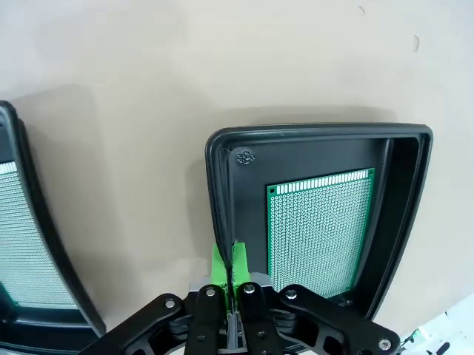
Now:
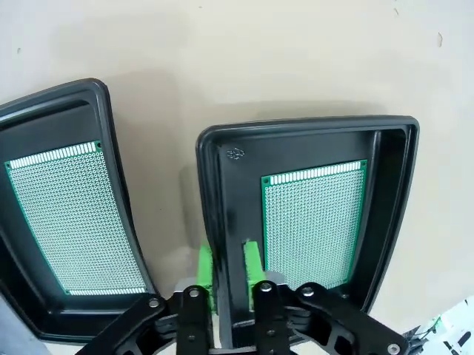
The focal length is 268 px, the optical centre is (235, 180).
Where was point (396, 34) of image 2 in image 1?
[361, 35]
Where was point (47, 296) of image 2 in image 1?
[1, 305]
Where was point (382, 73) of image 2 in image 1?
[341, 81]
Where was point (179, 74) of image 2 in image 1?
[99, 88]
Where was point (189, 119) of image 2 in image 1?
[110, 137]
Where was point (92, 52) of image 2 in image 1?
[18, 67]
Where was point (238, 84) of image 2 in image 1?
[162, 97]
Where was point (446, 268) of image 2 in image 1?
[420, 287]
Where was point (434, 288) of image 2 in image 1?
[406, 307]
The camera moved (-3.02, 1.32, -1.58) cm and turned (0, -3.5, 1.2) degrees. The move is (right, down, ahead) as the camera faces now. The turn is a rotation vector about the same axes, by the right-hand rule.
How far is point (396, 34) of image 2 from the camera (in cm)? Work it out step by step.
In image 1: (361, 35)
Lens distortion: too large to triangulate
Depth ≈ 14.3 cm
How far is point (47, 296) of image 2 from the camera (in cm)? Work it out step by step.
In image 1: (1, 305)
Lens distortion: too large to triangulate
Depth ≈ 17.4 cm
